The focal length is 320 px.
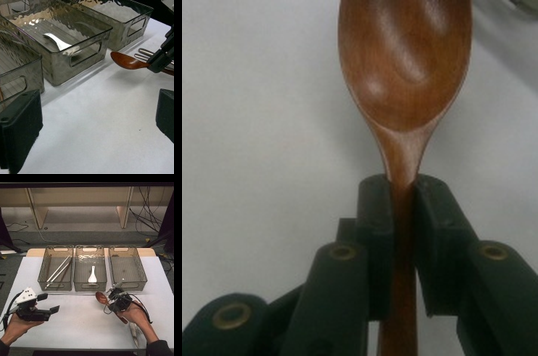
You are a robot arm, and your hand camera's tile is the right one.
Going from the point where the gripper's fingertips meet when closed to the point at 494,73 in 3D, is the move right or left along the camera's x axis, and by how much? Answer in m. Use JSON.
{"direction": "right", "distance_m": 0.046}

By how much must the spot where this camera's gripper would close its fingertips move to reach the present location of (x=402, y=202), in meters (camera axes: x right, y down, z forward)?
(-0.001, 0.000, -0.024)

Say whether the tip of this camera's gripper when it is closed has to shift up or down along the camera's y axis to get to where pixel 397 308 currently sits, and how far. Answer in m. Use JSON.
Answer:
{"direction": "down", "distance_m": 0.028}

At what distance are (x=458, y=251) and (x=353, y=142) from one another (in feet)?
0.268

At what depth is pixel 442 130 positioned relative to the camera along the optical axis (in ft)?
0.452

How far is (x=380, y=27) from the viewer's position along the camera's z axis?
0.267 feet

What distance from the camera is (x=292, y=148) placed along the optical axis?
0.143 meters

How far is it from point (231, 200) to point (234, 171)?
0.043 feet

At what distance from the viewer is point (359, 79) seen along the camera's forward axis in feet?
0.274

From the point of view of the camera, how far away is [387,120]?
0.275 ft

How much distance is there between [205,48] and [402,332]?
14.9cm

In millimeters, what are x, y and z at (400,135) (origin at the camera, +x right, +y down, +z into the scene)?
(11, -11, 84)

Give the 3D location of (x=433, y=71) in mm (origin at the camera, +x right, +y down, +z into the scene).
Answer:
(19, -27, 82)

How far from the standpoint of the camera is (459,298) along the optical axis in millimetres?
71

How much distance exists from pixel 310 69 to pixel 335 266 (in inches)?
4.28

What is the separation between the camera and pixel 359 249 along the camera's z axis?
6.9 cm

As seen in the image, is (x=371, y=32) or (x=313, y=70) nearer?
(x=371, y=32)

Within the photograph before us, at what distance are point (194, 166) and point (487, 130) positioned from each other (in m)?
0.130

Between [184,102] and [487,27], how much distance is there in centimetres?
14.2

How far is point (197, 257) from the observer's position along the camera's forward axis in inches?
5.56

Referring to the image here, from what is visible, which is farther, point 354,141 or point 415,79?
point 354,141

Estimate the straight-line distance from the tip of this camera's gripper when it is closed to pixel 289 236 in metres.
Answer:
0.054

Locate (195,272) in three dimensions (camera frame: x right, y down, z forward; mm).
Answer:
(-70, 40, 140)

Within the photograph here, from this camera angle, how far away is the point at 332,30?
148 mm
